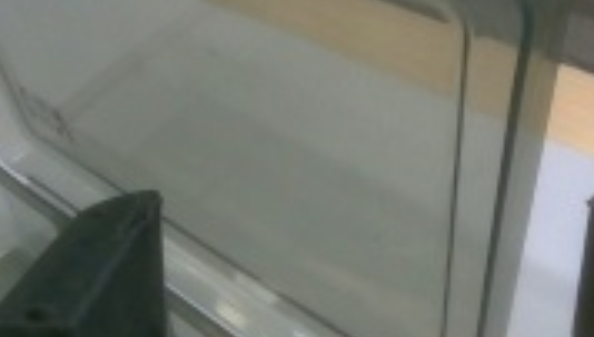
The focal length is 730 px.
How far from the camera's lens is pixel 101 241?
0.285 feet

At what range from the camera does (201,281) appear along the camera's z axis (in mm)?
221

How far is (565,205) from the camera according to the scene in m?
0.299

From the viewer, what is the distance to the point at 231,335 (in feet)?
0.663

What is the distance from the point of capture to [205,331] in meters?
0.210

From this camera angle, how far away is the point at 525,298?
261 mm

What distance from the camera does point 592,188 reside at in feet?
1.003
